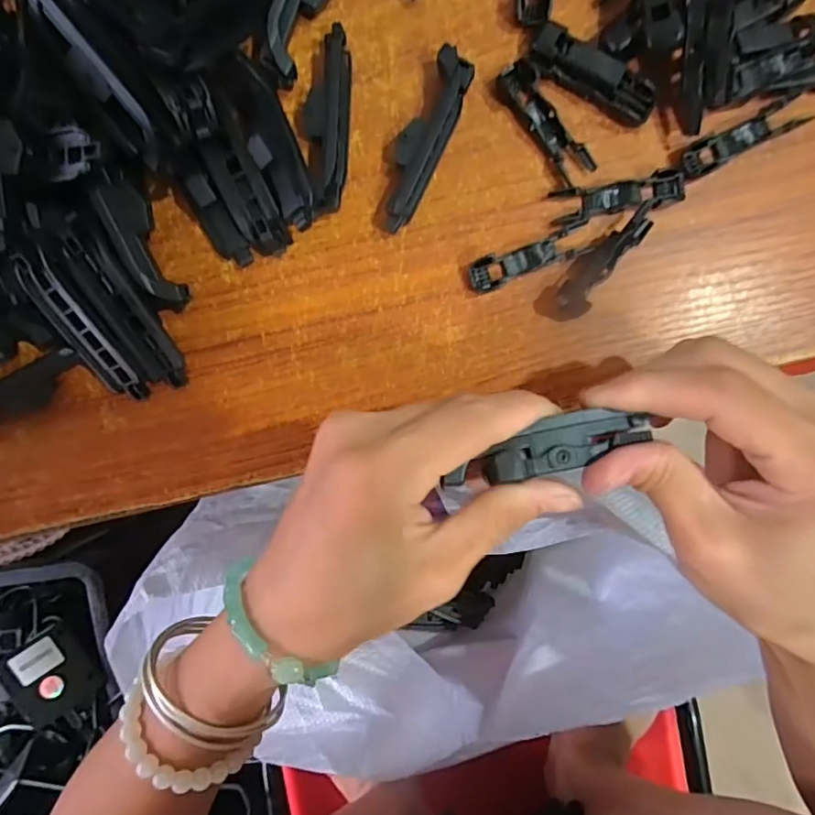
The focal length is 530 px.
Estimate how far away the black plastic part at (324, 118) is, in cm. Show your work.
Edges: (332, 24), (323, 214)
Physical size ≈ 8.0 cm
Size in the image = √((332 − 323)² + (214 − 24)²) = 190 px
Distance from the camera = focal length × physical size ÷ size in the image = 530 × 8.0 ÷ 190 = 22.3 cm
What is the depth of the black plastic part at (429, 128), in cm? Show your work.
Edges: (462, 58), (383, 227)
Physical size ≈ 7.8 cm
Size in the image = √((462 − 383)² + (227 − 58)²) = 187 px
Distance from the camera = focal length × physical size ÷ size in the image = 530 × 7.8 ÷ 187 = 22.1 cm
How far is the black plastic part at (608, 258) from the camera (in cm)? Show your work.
Edges: (647, 203), (561, 311)
Physical size ≈ 5.9 cm
Size in the image = √((647 − 561)² + (311 − 203)²) = 138 px
Distance from the camera = focal length × physical size ÷ size in the image = 530 × 5.9 ÷ 138 = 22.7 cm
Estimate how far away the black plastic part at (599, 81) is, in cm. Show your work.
Edges: (531, 39), (652, 110)
Physical size ≈ 5.9 cm
Size in the image = √((652 − 531)² + (110 − 39)²) = 140 px
Distance from the camera = focal length × physical size ÷ size in the image = 530 × 5.9 ÷ 140 = 22.3 cm
